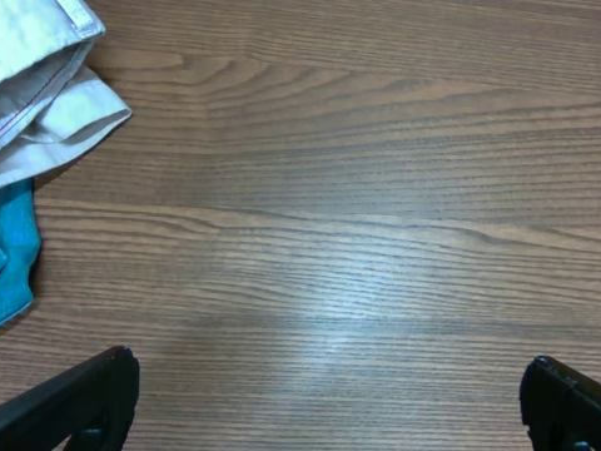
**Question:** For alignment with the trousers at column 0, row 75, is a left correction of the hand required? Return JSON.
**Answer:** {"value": true}

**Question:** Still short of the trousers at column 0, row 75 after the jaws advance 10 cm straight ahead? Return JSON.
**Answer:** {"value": true}

